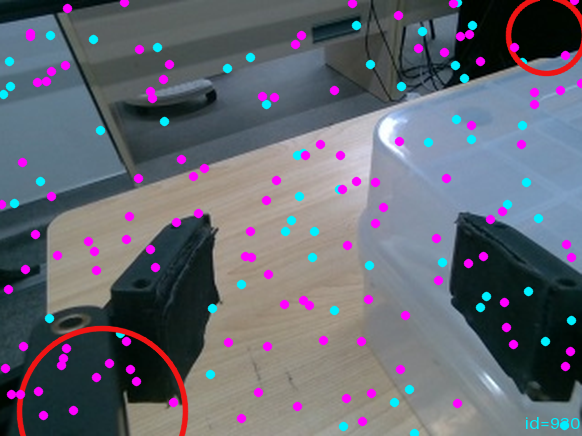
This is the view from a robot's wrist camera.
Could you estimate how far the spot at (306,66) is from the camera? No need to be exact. 214 centimeters
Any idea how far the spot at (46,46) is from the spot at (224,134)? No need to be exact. 73 centimeters
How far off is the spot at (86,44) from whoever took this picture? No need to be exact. 118 centimeters
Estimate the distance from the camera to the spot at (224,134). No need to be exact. 170 centimeters
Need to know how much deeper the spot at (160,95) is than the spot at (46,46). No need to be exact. 68 centimeters
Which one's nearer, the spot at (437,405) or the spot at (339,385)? the spot at (437,405)
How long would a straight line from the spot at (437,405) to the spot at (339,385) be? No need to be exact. 7 centimeters
